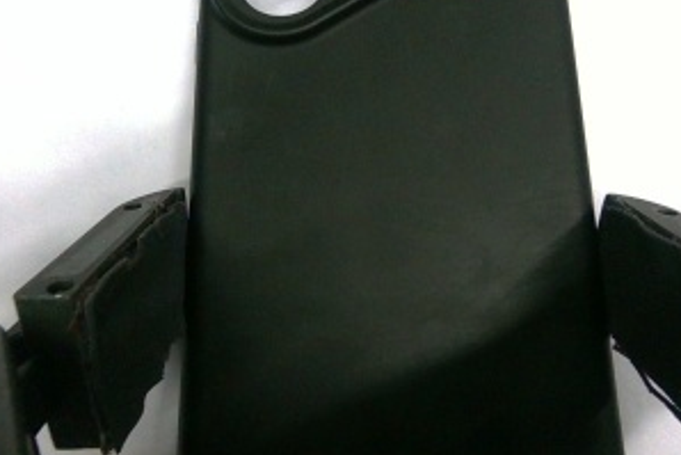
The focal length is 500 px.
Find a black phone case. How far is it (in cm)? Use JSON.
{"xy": [401, 353], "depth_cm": 8.7}
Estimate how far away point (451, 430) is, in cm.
8.4
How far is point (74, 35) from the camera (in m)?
0.117
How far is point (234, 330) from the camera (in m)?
0.088
